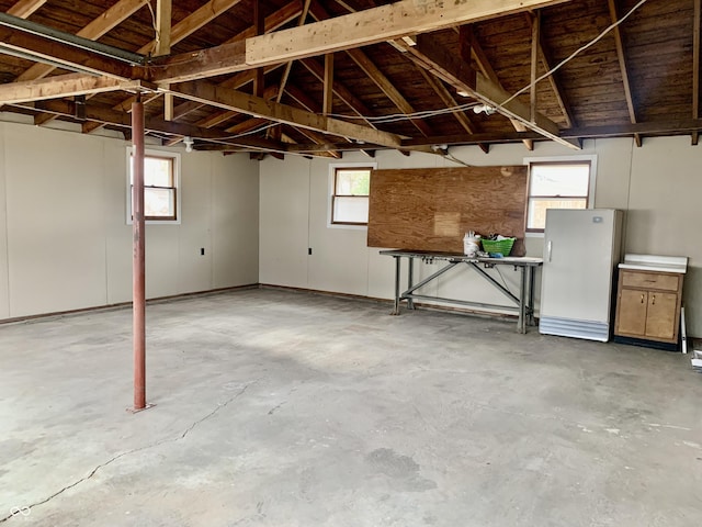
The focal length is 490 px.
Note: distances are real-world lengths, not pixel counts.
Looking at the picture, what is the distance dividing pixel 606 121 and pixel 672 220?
151 centimetres

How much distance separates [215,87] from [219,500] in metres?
3.34

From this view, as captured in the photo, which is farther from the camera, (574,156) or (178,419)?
(574,156)

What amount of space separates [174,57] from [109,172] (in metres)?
4.62

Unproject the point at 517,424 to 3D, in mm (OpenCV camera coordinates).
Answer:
(1215, 1175, 3596)

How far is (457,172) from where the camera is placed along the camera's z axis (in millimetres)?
7402

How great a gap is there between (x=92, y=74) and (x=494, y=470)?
12.2ft

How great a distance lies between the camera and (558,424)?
11.9 feet

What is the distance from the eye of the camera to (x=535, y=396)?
4172 mm

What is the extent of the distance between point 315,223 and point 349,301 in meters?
1.67

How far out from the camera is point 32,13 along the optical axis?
14.7 feet

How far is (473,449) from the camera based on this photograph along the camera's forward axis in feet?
10.4

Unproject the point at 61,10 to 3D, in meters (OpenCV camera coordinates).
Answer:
(-2.74, -2.40, 4.66)

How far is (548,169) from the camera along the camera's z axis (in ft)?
23.1

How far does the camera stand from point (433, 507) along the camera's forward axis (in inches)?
99.1

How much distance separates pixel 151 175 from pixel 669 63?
23.6ft

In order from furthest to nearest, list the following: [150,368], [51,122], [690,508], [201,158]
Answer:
1. [201,158]
2. [51,122]
3. [150,368]
4. [690,508]

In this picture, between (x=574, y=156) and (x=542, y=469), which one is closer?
(x=542, y=469)

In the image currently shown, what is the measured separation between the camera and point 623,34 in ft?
16.0

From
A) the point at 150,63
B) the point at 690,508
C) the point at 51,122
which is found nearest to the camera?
the point at 690,508

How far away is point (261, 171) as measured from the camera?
983 centimetres

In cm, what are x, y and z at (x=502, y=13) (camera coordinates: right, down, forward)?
(71, -116, 229)
